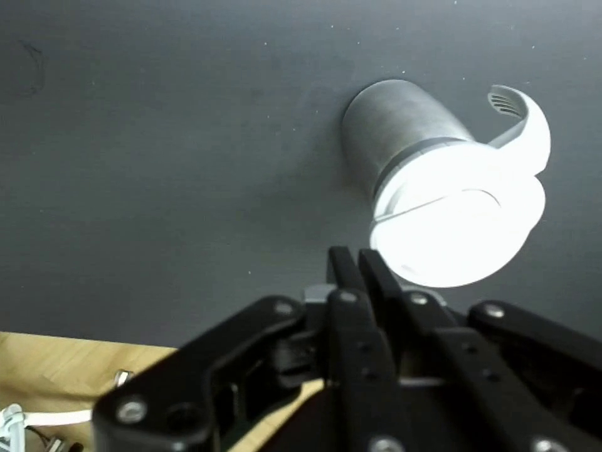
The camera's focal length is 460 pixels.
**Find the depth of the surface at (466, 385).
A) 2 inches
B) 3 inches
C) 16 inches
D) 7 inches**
B) 3 inches

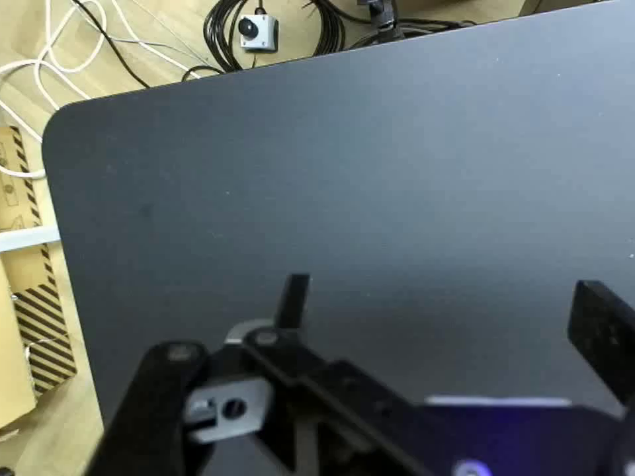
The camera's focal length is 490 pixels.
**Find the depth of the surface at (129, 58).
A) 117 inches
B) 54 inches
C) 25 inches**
B) 54 inches

